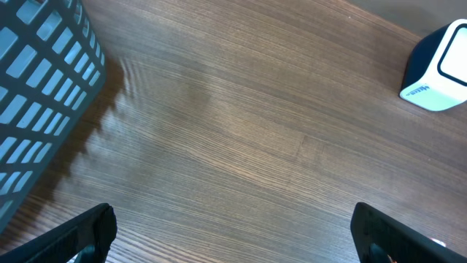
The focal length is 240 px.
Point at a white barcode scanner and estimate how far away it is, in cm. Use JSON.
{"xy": [435, 79], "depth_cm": 37.1}
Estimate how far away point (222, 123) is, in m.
0.365
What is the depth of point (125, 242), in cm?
31.6
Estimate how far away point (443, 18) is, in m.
0.435
